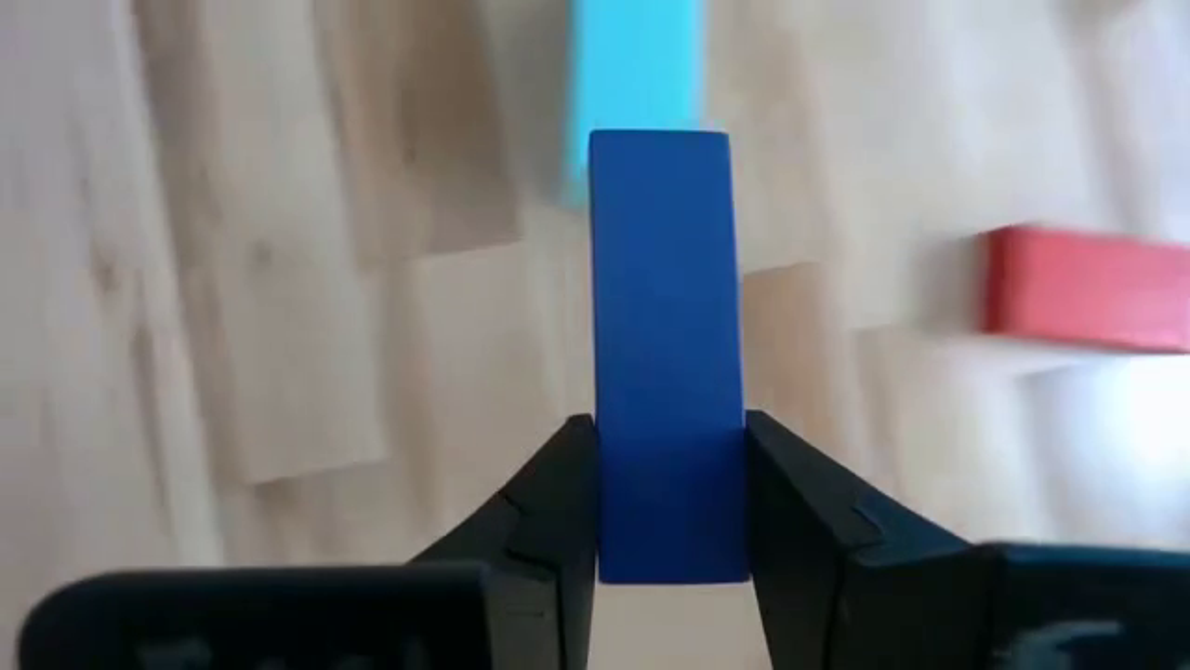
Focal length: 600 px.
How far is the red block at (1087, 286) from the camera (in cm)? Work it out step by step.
True span ≈ 3.1 cm
Endpoints: (1081, 342), (1094, 235)
Apparent span = √((1094 - 1081)² + (342 - 235)²) = 108 px
Distance from the camera = focal length × true span / apparent span = 600 × 3.1 / 108 = 17.2 cm
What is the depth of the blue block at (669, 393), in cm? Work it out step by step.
True span ≈ 7.0 cm
Endpoints: (663, 133), (674, 583)
Apparent span = √((674 - 663)² + (583 - 133)²) = 450 px
Distance from the camera = focal length × true span / apparent span = 600 × 7.0 / 450 = 9.3 cm
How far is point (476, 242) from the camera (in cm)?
16.3
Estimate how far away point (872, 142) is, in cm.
18.0
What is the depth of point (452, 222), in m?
0.163
